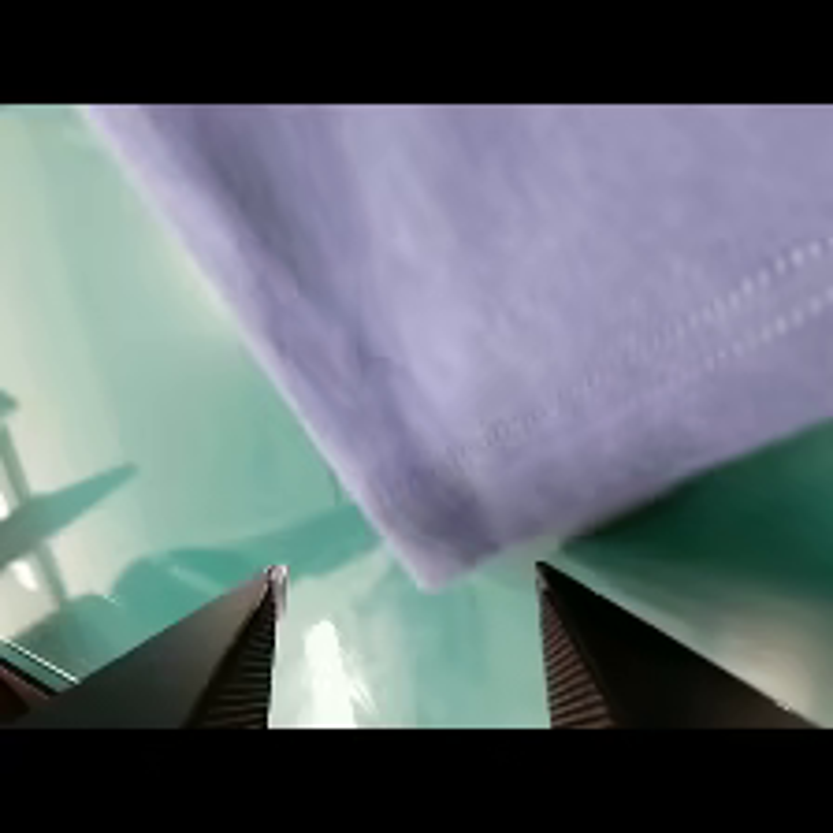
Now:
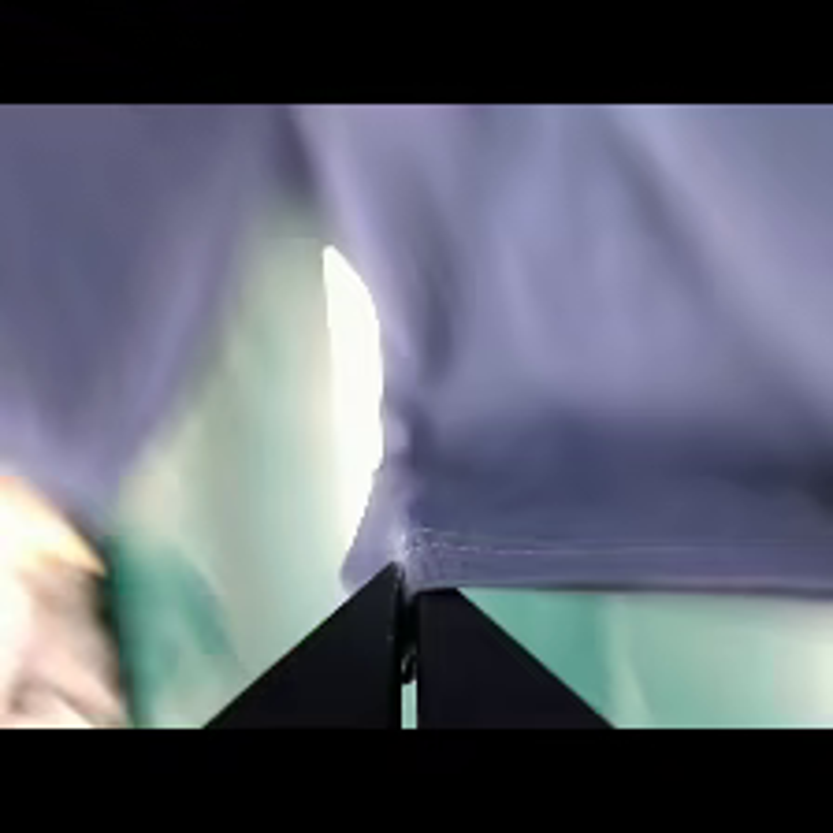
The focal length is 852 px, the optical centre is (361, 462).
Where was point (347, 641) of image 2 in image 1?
on the gripper
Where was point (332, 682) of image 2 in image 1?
on the gripper
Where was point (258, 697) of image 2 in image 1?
on the gripper
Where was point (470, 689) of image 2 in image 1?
on the gripper
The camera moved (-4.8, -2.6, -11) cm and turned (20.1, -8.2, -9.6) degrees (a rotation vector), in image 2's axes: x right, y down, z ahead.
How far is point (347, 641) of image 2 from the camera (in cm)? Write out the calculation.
Match in image 1: it moves with the camera, so can't triangulate
Depth ≈ 13.2 cm
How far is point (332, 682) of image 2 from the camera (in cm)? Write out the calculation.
Match in image 1: it moves with the camera, so can't triangulate
Depth ≈ 11.6 cm
